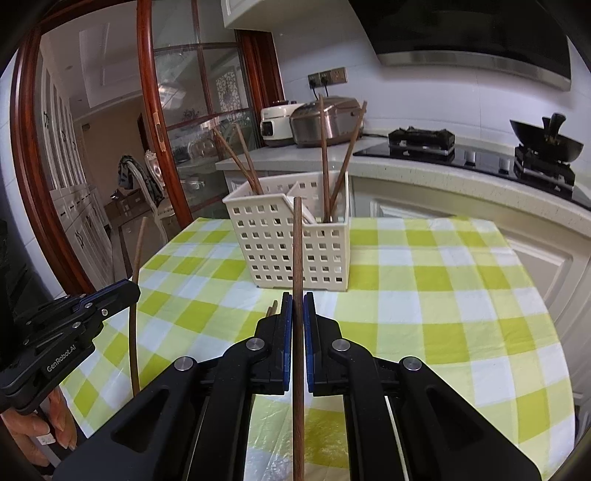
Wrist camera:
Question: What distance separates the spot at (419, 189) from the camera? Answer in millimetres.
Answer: 482 millimetres

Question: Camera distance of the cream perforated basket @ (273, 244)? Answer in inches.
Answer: 11.4 inches

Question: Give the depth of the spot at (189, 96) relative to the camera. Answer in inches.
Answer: 38.7 inches

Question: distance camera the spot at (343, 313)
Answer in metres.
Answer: 0.275 metres

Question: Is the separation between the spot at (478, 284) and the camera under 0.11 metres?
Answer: no

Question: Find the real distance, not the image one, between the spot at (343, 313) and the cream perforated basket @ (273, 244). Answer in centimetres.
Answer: 12.4 centimetres

